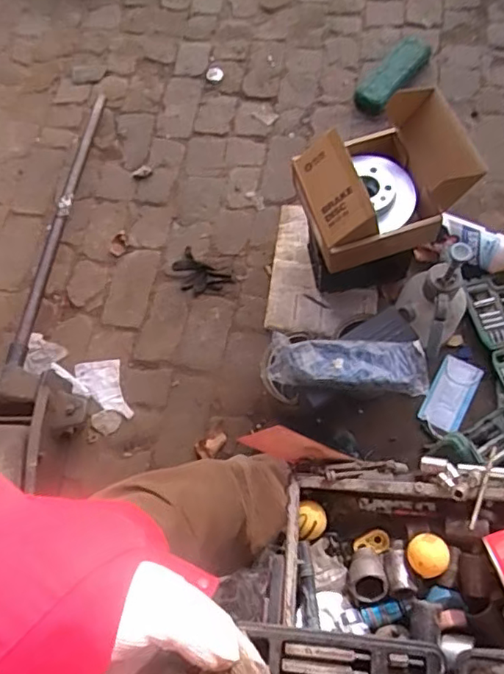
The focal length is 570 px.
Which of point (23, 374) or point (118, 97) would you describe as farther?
point (118, 97)

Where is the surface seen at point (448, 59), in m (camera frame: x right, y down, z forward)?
(0.600, -0.846, 1.741)

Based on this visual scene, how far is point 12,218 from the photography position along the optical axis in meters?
1.588

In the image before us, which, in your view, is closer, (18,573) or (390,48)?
(18,573)

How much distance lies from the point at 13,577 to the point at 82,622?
41mm

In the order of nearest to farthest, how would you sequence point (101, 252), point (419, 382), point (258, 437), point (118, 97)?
point (258, 437) < point (419, 382) < point (101, 252) < point (118, 97)

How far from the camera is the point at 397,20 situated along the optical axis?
186.6 cm

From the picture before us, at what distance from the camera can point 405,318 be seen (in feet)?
4.027

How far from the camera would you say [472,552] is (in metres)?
0.555

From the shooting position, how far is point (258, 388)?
4.447ft

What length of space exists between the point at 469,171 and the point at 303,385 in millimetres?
535

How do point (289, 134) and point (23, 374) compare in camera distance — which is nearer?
point (23, 374)

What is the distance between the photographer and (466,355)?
1.335 m

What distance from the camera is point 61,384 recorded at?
137.3 cm

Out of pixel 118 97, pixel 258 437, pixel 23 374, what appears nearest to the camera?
pixel 258 437

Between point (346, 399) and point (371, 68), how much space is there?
3.459ft

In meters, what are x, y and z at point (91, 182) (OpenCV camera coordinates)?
(-0.448, -0.431, 1.596)

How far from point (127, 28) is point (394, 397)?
1.483m

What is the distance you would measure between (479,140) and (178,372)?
107.8 cm

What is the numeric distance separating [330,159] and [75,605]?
110.1 cm

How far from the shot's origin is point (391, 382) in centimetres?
112.2

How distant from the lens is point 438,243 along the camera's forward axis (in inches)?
54.94

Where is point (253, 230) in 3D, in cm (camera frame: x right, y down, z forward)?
(0.3, -28.8, 154.8)
